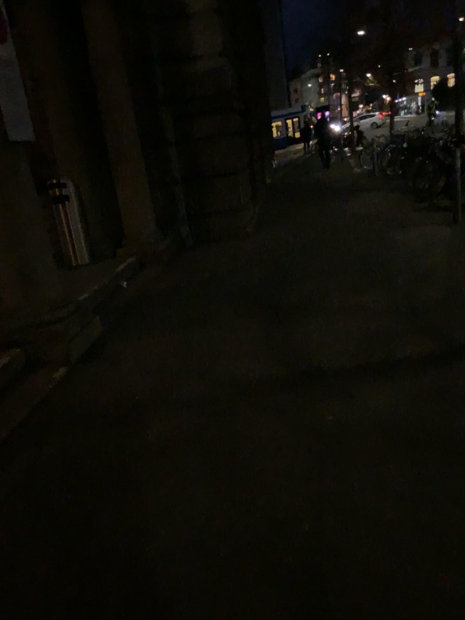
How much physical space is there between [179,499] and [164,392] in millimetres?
1005

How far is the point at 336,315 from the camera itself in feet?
13.1

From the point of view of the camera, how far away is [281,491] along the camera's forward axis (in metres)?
2.15

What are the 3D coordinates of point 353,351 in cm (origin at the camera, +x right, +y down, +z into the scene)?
(80, 31, 336)

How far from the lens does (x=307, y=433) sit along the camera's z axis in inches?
99.8

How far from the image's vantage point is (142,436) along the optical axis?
268 cm

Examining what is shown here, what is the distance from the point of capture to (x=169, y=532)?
1994mm

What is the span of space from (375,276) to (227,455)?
9.52 ft

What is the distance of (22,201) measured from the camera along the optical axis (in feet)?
11.6

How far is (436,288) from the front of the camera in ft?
13.9

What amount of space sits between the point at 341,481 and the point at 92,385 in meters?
1.82

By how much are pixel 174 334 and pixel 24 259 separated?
1.22m

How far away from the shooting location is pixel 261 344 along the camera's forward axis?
3.64 metres

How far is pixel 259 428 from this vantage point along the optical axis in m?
2.62

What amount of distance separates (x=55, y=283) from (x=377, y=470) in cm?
269

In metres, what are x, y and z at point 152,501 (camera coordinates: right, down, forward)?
(-0.34, 0.84, 2.18)

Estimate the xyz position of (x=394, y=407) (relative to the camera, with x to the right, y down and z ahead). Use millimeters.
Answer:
(847, 537, 2658)
